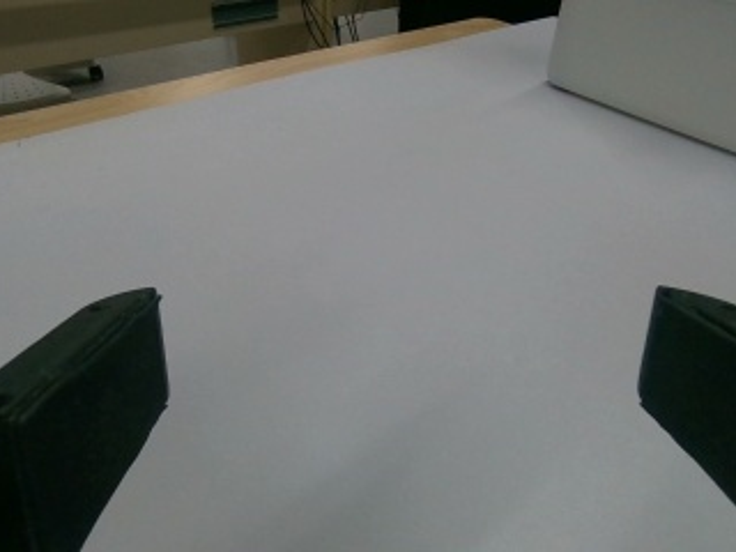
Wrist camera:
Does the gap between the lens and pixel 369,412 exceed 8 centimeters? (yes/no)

yes

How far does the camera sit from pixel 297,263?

Pixel 297,263 sits about 24.6 centimeters away.

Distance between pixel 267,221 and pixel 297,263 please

I'd say 3.8 centimeters.

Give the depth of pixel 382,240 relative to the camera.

I'd estimate 26.4 centimeters.

